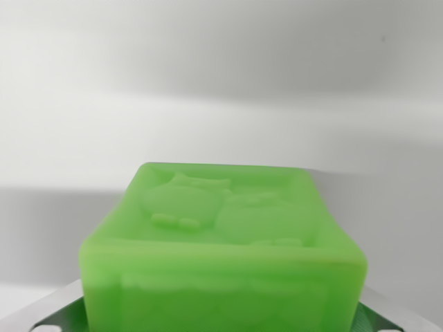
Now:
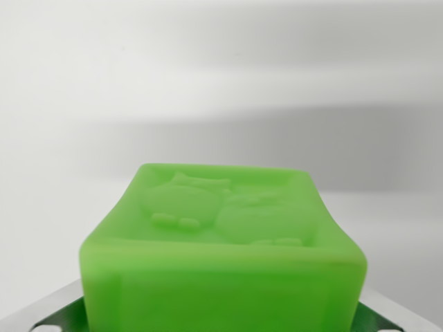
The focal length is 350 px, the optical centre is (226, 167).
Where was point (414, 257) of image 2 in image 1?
out of view
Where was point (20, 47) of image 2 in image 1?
[176, 9]
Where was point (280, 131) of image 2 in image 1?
out of view
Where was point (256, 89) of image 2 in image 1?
out of view
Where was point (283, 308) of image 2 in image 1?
moved
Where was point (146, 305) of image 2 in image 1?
moved
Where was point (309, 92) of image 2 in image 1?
out of view
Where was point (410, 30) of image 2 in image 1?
out of view
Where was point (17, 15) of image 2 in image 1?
out of view
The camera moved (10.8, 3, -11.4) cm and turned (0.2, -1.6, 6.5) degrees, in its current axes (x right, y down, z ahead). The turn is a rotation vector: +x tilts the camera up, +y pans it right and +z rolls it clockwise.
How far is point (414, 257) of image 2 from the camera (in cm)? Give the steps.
Match in image 1: out of view, so can't triangulate
Depth ≈ 25.4 cm
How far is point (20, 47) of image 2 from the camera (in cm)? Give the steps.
Match in image 1: (176, 9)
Lens distortion: small
Corrected for the turn = (176, 9) rotated by (-0.2, 1.6, -6.5) degrees = (169, 17)
Shift in x = 169 - 20 = 149 px
Pixels from centre = 169 - 226 = -57 px
Depth = (focal length * move right - pixels from centre * move ahead) / shift = (350 * 10.8 - (-57) * (-11.4)) / 149 = (3780 - 649.8) / 149 = 3130.2 / 149 = 21.0 cm
